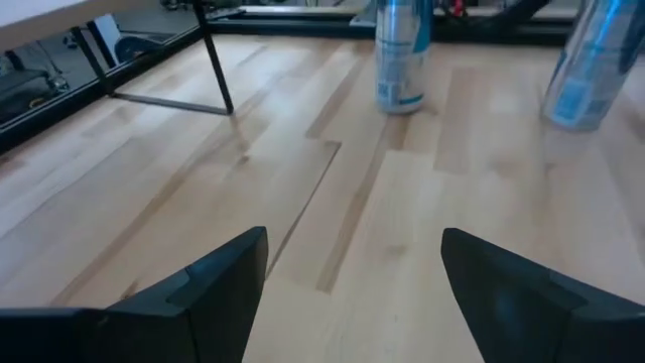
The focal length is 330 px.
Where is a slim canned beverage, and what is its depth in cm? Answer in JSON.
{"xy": [404, 15], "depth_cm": 28.4}
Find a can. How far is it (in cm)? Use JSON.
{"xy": [599, 55], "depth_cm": 26.0}
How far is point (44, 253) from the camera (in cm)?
24.9
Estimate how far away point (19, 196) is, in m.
0.304
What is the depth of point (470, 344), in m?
0.175
